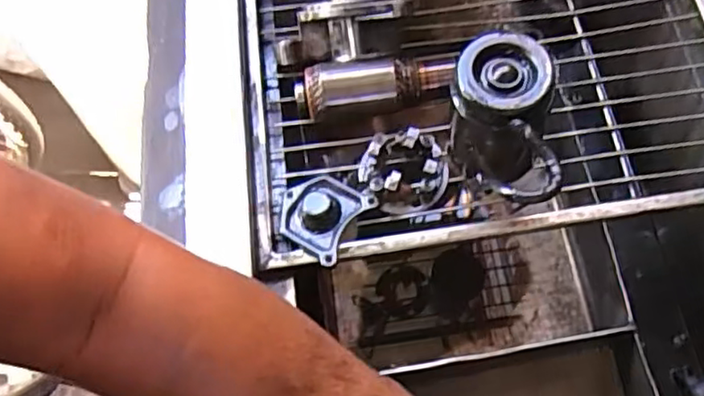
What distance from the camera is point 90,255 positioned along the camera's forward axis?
324mm

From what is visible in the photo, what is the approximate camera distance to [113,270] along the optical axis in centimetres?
33.4

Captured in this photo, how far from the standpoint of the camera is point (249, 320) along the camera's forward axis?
15.14 inches

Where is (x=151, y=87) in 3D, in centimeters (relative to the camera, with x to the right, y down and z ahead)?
(-17.2, -9.7, 56.9)

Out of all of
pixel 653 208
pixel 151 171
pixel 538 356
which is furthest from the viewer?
pixel 538 356

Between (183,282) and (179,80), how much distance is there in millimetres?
265

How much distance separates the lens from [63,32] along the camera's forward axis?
4.436 feet

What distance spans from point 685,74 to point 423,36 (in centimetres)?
23.8

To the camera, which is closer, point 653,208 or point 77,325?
point 77,325

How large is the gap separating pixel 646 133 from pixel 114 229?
421mm

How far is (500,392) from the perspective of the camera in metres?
0.59

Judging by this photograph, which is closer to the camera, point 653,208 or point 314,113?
point 653,208

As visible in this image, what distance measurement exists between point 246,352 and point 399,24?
1.121 feet

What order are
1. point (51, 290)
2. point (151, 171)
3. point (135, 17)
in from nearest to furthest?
1. point (51, 290)
2. point (151, 171)
3. point (135, 17)

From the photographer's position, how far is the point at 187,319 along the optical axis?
0.36 metres

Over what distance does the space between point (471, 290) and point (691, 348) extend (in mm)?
283

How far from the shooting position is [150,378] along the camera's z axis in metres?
0.37

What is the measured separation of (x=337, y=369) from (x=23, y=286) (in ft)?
0.65

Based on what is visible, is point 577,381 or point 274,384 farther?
point 577,381

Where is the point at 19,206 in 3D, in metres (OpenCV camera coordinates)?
(-0.144, 0.003, 0.294)

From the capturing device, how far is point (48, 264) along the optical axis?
30.6cm

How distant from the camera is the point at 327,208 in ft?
1.66

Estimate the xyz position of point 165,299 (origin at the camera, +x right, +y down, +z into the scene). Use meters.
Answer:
(-0.098, 0.053, 0.352)
